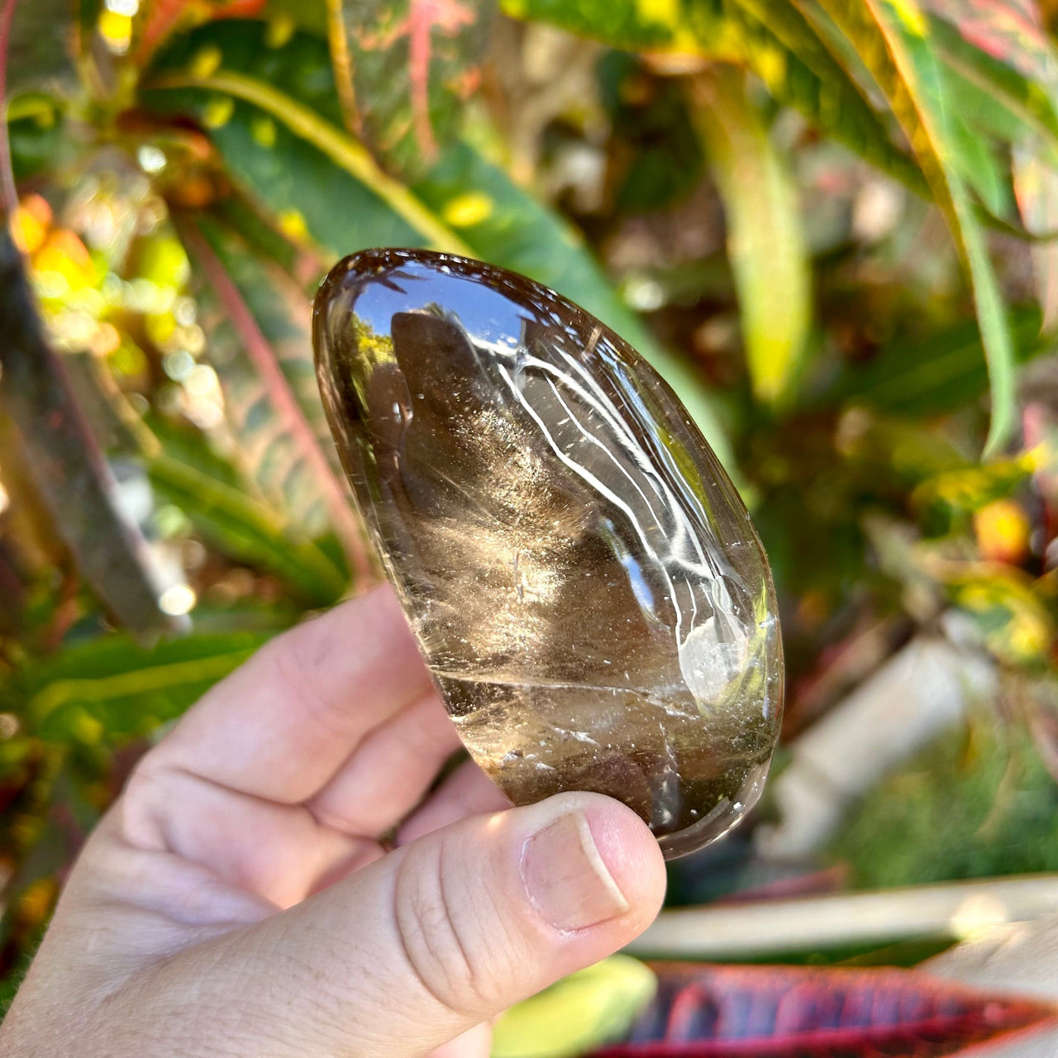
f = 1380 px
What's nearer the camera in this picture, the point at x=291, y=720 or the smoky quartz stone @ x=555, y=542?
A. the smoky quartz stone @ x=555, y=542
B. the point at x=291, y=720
A.
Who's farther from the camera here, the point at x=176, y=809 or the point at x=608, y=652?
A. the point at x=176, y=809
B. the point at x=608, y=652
A.
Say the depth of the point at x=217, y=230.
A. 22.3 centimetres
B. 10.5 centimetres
A.
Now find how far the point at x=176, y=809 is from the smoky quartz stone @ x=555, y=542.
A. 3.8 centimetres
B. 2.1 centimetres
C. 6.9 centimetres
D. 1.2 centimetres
C.
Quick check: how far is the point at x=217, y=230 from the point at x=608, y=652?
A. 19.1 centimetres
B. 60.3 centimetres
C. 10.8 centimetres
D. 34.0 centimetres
C.
